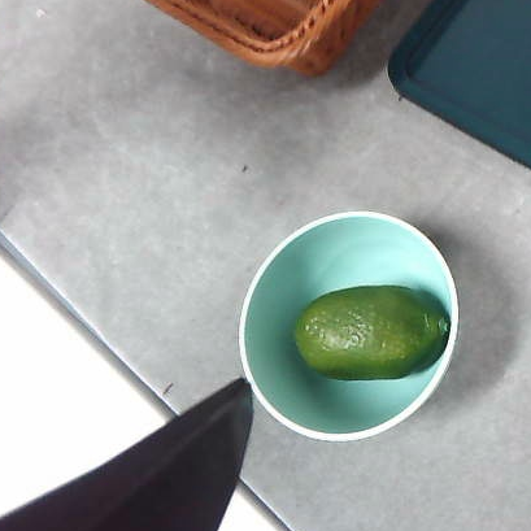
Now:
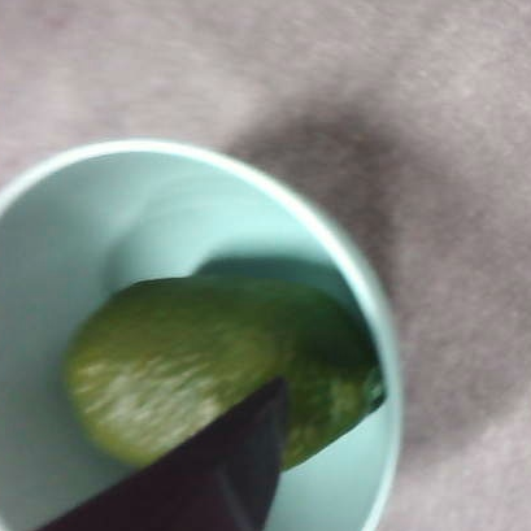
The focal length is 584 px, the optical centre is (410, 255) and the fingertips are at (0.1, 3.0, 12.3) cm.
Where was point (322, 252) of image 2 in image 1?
[415, 282]
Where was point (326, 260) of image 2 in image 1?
[416, 285]
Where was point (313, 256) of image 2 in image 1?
[410, 284]
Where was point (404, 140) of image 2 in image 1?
[450, 232]
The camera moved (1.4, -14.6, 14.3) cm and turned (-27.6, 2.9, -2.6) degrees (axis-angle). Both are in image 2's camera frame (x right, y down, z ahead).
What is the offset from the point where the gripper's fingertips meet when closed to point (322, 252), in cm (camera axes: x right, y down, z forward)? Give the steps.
In image 1: (415, 282)
Lens distortion: small
Corrected for the turn = (415, 282) rotated by (27.6, -2.9, 2.6) degrees = (389, -17)
Shift in y = -17 - 252 = -269 px
Pixels from centre = -17 - 255 = -272 px
Depth = (focal length × move down - pixels from centre × move ahead) / shift = (584 × (-14.6) - (-272) × 14.3) / (-269) = (-8526.4 - (-3889.6)) / (-269) = -4636.8 / (-269) = 17.2 cm
Right of the camera = (x - centre x) × depth / focal length = (322 - 410) × 17.2 / 584 = -2.6 cm
Down from the camera = (y - centre y) × depth / focal length = (252 - 255) × 17.2 / 584 = -0.1 cm
From the fingertips = (right, down, depth) - fingertips = (-2.6, -0.1, 17.2) - (0.1, 3.0, 12.3) = (-2.7, -3.1, 4.9) cm
Is that point where the fingertips would close? no
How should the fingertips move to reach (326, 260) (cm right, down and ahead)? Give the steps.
In image 1: (416, 285)
Lens distortion: small
Corrected for the turn = (416, 285) rotated by (27.6, -2.9, 2.6) degrees = (390, -14)
Shift in y = -14 - 260 = -274 px
Pixels from centre = -14 - 255 = -269 px
Depth = (focal length × move down - pixels from centre × move ahead) / shift = (584 × (-14.6) - (-269) × 14.3) / (-274) = (-8526.4 - (-3846.7)) / (-274) = -4679.7 / (-274) = 17.1 cm
Right of the camera = (x - centre x) × depth / focal length = (326 - 410) × 17.1 / 584 = -2.5 cm
Down from the camera = (y - centre y) × depth / focal length = (260 - 255) × 17.1 / 584 = 0.1 cm
From the fingertips = (right, down, depth) - fingertips = (-2.5, 0.1, 17.1) - (0.1, 3.0, 12.3) = (-2.6, -2.9, 4.8) cm
Is that point where the fingertips would close? no
